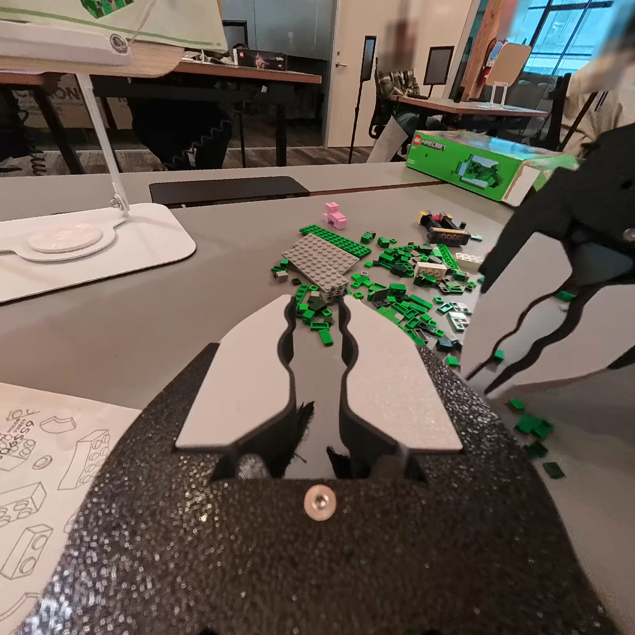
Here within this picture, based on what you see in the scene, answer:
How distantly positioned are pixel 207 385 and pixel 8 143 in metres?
2.191

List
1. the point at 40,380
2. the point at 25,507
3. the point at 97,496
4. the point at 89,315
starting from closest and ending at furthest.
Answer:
the point at 97,496 < the point at 25,507 < the point at 40,380 < the point at 89,315

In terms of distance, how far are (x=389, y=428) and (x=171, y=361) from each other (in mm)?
181

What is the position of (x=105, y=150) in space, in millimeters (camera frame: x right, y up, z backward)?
(-228, 180, -287)

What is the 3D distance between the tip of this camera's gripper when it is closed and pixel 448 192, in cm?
56.0

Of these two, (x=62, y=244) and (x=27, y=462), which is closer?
(x=27, y=462)

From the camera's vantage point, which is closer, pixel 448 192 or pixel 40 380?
pixel 40 380

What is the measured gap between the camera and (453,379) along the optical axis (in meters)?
0.081

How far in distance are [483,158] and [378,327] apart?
0.620m

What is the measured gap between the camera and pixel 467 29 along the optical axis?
3770 mm

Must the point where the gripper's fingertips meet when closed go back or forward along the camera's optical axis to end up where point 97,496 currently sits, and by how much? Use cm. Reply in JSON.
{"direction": "back", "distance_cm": 9.0}

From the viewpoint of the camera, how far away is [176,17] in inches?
9.89

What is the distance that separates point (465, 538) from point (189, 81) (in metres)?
1.838

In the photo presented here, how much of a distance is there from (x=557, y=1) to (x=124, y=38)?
21.357ft

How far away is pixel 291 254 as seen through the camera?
12.07 inches

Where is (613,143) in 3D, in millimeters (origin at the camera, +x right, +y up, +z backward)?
(138, 81, -124)

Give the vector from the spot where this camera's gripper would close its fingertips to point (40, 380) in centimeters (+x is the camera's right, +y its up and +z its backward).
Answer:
(-18.4, -5.1, -3.3)

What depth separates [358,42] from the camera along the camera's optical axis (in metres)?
3.301

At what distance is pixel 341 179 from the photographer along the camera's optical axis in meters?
0.558

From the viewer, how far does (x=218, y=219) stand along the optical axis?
372mm

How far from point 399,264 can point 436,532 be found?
0.302 m

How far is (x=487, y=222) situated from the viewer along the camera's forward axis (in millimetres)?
455

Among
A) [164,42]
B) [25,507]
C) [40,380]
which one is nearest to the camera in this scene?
[25,507]

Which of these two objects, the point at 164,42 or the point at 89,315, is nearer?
the point at 89,315

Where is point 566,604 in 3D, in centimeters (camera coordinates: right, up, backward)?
(3.9, -4.5, -4.1)

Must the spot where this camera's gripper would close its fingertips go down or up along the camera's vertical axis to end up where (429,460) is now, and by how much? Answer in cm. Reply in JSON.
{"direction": "down", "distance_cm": 4.2}

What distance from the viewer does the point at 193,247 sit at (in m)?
0.306
